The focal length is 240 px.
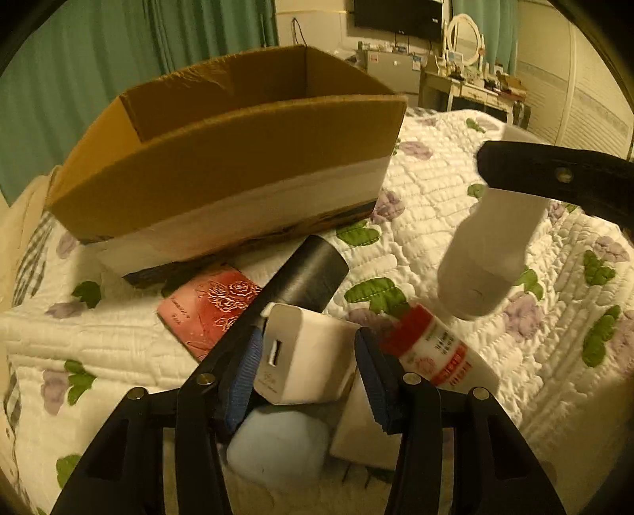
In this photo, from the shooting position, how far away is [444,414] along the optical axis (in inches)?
2.38

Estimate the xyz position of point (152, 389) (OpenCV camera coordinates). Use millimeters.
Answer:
(-99, 75, 119)

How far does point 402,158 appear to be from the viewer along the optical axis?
0.764 feet

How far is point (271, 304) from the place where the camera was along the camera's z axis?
0.126 m

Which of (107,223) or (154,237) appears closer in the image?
(107,223)

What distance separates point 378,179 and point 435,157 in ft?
0.492

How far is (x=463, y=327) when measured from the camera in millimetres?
137

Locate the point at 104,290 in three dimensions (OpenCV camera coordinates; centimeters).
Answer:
(-18.0, 1.7, 16.0)

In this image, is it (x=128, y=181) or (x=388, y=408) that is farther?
(x=128, y=181)

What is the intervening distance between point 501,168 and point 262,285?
159mm

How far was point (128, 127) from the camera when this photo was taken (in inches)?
6.78

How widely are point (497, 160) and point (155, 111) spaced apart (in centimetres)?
29.7

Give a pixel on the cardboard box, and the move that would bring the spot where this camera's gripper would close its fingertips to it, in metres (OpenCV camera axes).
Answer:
(222,166), offset (-0.040, -0.084, -0.028)

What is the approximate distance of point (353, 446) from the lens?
9.8 centimetres

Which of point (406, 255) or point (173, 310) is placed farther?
point (406, 255)

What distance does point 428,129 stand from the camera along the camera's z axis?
0.909 ft

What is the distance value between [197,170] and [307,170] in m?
0.058

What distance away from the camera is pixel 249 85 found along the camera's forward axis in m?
0.207

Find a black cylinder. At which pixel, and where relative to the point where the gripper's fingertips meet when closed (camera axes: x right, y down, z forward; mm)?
[313, 273], offset (4, -33, 22)

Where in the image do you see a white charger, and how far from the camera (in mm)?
(313, 357), 104 mm

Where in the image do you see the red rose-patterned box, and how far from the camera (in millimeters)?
(210,313), 150 millimeters
